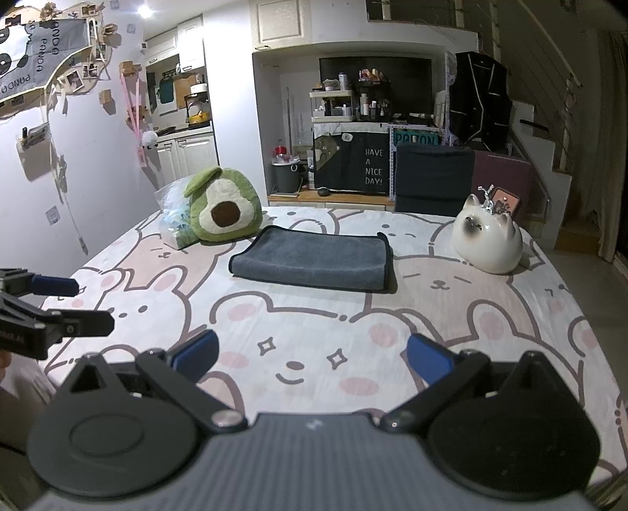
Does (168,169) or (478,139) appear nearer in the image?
(478,139)

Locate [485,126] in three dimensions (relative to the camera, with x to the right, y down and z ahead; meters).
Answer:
(1.211, -0.991, 1.630)

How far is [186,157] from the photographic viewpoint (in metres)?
2.43

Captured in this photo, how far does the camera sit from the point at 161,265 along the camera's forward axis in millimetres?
615

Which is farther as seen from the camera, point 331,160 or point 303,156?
point 303,156

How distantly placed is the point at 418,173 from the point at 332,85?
1261 mm

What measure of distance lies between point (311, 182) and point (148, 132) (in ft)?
5.08

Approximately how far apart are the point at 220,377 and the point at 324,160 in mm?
2171

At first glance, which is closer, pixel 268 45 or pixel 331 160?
pixel 268 45

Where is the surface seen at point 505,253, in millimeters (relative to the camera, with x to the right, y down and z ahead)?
(370, -26, 476)

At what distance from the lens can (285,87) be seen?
2297 mm

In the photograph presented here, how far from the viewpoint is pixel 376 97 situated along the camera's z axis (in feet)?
6.47

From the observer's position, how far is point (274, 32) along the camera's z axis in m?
1.64

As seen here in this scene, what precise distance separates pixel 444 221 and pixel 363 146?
1.62 m

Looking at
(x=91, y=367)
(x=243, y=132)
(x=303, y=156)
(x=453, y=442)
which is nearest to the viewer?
(x=453, y=442)

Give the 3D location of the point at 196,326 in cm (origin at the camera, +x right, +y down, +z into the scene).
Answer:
(-19.2, 9.7, 44.4)

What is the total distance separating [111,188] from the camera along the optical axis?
100.1cm

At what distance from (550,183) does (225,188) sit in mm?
2402

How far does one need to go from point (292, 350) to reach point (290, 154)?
2398mm

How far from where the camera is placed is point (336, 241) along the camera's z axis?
639 millimetres

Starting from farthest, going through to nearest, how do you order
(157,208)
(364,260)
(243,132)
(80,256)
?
(243,132) > (157,208) > (80,256) > (364,260)

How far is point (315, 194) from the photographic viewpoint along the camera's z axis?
2.41 metres

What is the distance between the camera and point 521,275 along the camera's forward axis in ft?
1.62
